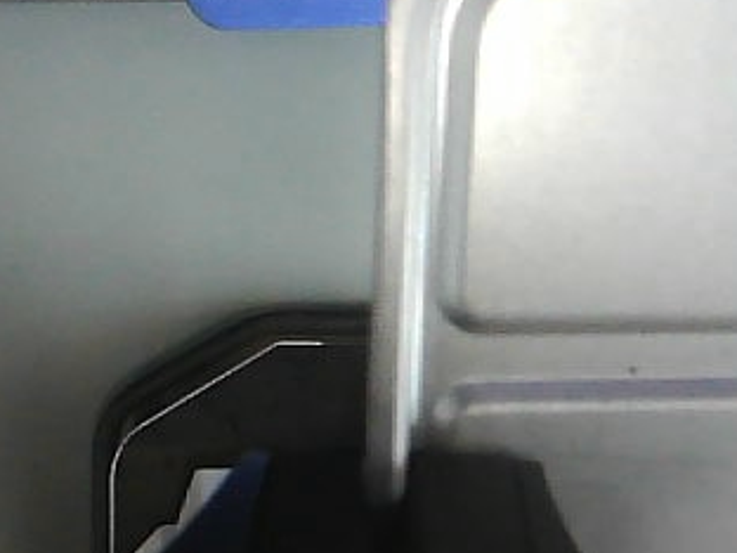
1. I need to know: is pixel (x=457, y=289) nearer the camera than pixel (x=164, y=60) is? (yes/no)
yes
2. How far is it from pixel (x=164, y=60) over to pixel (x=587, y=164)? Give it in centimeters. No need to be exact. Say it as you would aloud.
eighty centimetres
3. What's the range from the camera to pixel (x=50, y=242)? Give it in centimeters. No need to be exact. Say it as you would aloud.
ninety-one centimetres
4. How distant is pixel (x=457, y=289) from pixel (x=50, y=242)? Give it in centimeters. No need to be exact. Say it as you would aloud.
eighty-two centimetres
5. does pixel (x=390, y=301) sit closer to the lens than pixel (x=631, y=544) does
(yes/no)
yes
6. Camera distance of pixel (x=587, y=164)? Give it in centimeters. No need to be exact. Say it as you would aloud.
thirteen centimetres
